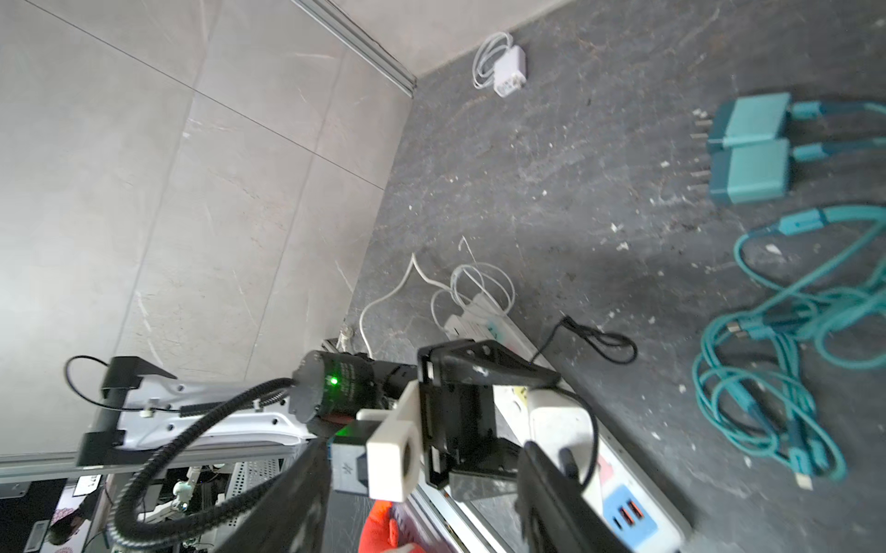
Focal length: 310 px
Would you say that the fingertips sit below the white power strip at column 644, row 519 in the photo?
No.
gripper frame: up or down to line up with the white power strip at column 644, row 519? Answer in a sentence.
In gripper coordinates, pointing straight at the white power strip at column 644, row 519 requires the gripper to move down.
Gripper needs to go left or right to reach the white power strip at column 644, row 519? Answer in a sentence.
Aligning the TCP with the white power strip at column 644, row 519 requires a shift to the right.
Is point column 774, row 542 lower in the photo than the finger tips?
Yes.
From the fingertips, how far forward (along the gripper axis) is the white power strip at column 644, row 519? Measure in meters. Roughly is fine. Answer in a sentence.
Ignoring sideways offset, the white power strip at column 644, row 519 is ahead of the fingertips along the approach axis by 0.08 meters.
